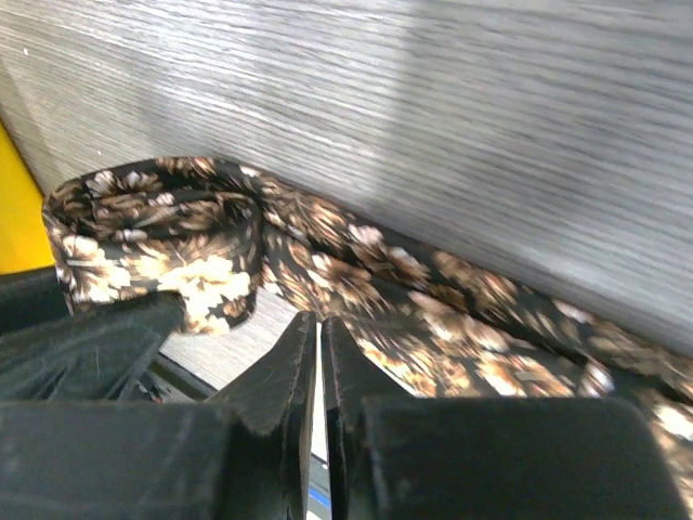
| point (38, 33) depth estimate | 16.7 cm. |
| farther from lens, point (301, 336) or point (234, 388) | Point (301, 336). |
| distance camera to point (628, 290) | 10.5 cm. |
